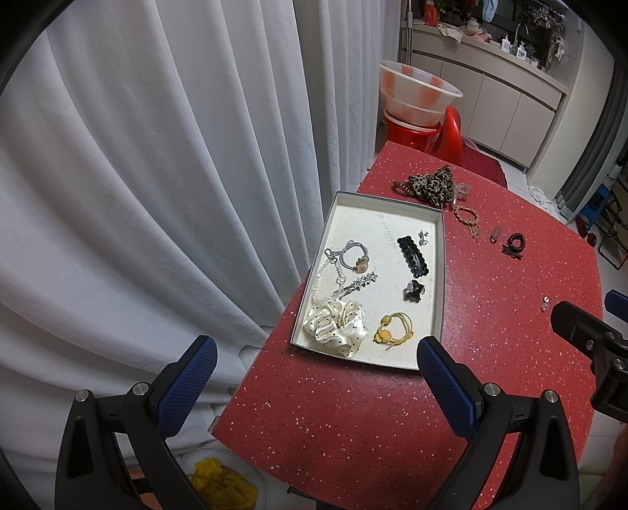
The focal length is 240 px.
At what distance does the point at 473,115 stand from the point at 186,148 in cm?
185.8

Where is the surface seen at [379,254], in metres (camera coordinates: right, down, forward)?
(0.107, -0.020, 0.407)

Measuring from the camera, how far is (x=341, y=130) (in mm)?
705

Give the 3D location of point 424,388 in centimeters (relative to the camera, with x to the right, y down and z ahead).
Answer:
(15.8, 17.9, 29.9)

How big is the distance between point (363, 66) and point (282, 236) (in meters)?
0.694

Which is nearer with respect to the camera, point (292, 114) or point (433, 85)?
point (292, 114)

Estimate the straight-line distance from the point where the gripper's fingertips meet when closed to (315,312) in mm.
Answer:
229

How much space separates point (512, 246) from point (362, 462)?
19.22 inches

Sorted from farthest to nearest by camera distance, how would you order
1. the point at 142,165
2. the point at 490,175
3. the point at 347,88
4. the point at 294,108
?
the point at 490,175, the point at 347,88, the point at 294,108, the point at 142,165

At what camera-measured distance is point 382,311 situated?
1.177ft

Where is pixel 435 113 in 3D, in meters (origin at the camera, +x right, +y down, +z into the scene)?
(0.586, -0.753, 0.919)

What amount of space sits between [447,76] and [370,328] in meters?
1.749

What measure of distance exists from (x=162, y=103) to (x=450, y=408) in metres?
0.367

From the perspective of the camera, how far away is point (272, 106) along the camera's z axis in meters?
0.363

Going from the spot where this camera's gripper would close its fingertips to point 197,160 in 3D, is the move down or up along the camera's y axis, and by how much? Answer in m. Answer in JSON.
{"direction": "up", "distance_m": 0.182}

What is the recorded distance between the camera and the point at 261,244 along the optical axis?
0.570 m

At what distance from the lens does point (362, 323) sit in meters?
0.321

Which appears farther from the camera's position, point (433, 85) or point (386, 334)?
point (433, 85)

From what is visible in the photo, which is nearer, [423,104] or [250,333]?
[250,333]

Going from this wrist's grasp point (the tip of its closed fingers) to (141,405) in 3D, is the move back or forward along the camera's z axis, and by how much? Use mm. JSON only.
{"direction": "back", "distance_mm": 76}

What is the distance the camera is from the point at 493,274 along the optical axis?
14.65 inches

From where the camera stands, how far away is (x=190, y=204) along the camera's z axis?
34.1cm

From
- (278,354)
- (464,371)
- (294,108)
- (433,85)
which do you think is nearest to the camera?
(464,371)

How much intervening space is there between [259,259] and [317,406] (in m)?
0.362

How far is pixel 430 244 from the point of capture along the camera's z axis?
41.1cm

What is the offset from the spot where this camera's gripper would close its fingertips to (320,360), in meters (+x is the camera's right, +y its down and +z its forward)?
(0.005, 0.103, 0.206)

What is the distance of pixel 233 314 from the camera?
57.1 centimetres
